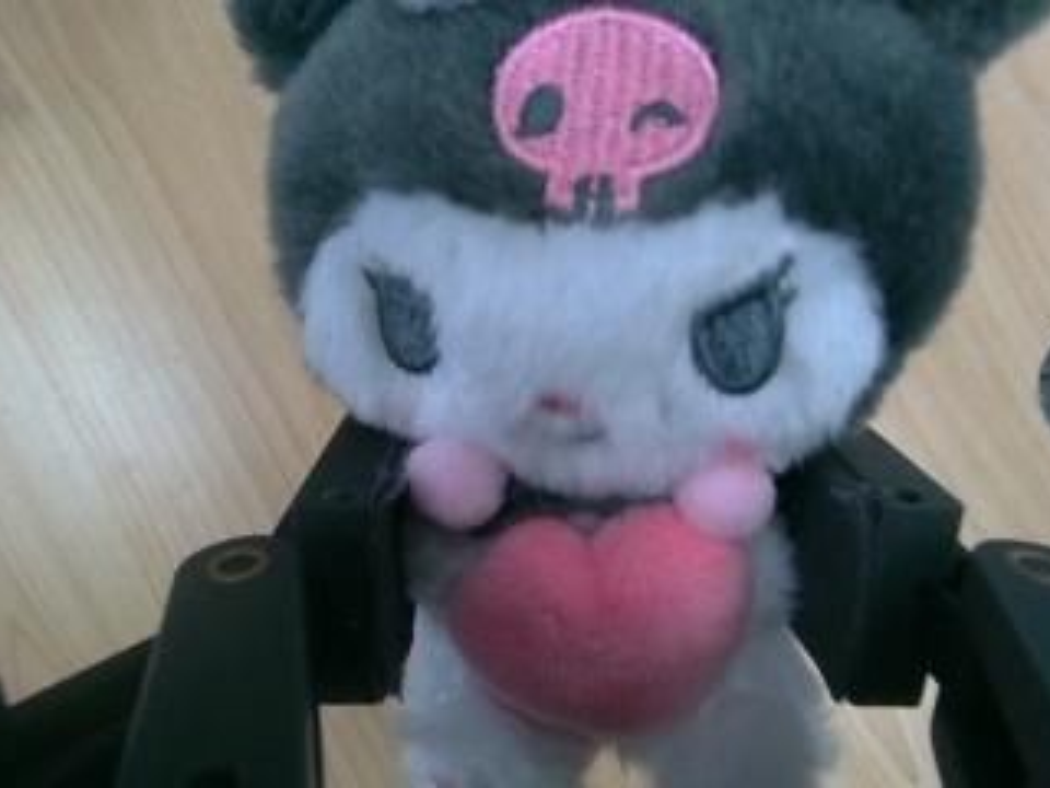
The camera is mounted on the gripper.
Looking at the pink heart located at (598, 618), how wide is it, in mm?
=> 20 mm.
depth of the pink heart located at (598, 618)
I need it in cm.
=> 7.3 cm.
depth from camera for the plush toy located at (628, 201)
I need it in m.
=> 0.066 m.
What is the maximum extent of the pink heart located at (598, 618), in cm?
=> 3.2 cm.
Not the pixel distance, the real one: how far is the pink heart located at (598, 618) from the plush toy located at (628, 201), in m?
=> 0.041 m.
